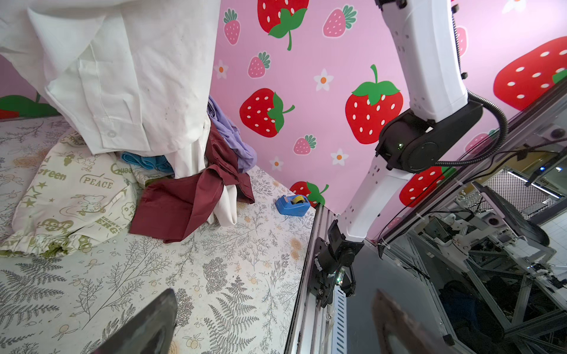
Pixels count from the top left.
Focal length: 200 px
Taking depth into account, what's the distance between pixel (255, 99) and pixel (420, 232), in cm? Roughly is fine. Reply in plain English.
Pixel (255, 99) and pixel (420, 232) sit about 109 cm from each other.
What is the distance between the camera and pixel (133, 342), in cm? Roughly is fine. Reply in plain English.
From the lens, pixel (133, 342) is about 7 cm away.
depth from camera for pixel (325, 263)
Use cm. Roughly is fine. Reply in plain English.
Pixel (325, 263) has a depth from the camera of 53 cm.
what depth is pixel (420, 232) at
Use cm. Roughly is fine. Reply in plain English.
Looking through the camera, pixel (420, 232) is about 109 cm away.
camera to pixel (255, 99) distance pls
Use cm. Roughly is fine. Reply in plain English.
Relative to the camera, pixel (255, 99) sits at a depth of 73 cm.
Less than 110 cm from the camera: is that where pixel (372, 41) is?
yes
